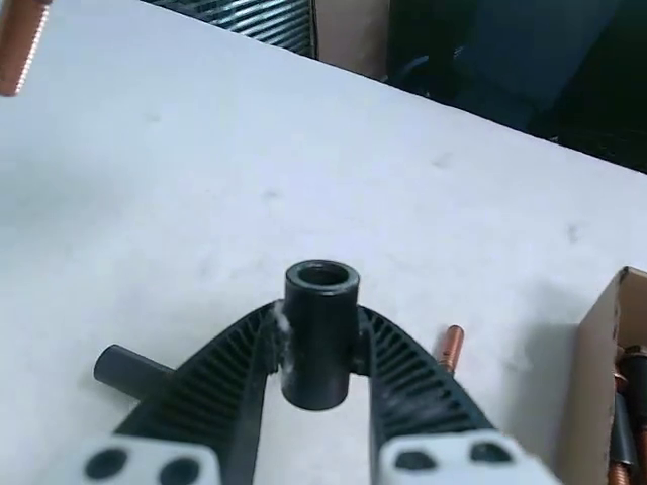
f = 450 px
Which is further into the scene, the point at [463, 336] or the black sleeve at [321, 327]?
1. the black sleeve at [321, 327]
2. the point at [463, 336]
2

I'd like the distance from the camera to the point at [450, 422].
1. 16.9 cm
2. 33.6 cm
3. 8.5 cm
3

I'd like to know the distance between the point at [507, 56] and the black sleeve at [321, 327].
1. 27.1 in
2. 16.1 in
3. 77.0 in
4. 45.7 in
2

